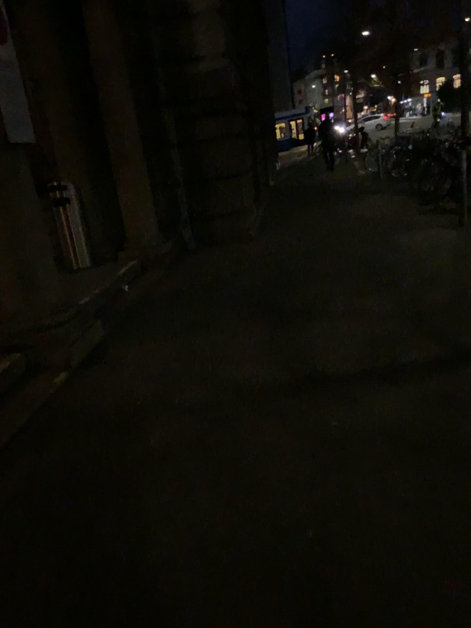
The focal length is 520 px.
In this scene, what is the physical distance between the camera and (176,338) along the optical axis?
4020mm

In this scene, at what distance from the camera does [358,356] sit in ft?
11.0

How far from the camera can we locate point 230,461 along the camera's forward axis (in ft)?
7.99

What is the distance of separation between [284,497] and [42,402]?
5.87ft

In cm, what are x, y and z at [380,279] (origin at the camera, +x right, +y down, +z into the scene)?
(135, -25, 480)

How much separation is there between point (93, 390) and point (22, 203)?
53.6 inches

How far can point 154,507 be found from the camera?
2.18m

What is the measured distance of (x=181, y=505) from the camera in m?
2.18

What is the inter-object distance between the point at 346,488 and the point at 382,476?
0.17 m

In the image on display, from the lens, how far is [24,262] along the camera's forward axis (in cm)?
362

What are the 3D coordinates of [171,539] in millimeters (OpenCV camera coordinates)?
(-241, 893, 1994)

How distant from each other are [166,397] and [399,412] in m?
1.34

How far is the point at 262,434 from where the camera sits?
2.62m

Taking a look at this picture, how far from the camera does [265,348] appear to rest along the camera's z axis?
143 inches

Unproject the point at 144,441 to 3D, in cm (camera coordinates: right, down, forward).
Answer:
(-46, 69, 268)

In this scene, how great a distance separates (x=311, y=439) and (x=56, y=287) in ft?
7.49

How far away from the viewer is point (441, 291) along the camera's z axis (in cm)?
425
